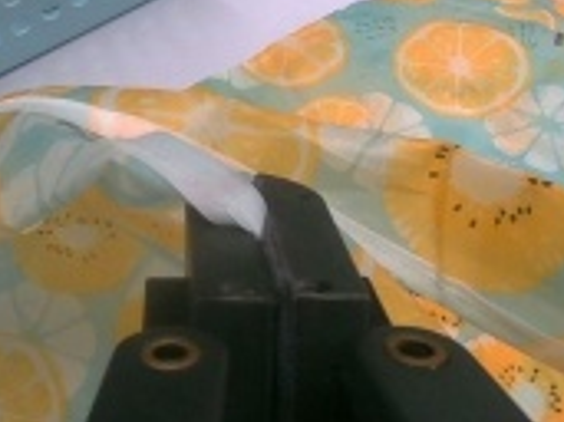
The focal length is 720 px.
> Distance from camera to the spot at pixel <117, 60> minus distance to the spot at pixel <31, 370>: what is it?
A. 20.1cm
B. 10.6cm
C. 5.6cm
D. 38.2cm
B
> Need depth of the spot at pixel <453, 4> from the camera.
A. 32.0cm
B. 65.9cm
A
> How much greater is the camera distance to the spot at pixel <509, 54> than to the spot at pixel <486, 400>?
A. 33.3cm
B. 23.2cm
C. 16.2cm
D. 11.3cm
B
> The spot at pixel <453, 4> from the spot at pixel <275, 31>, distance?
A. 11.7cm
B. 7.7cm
B
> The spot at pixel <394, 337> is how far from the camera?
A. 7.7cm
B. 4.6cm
A
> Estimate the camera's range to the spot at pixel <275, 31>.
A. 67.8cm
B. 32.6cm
B
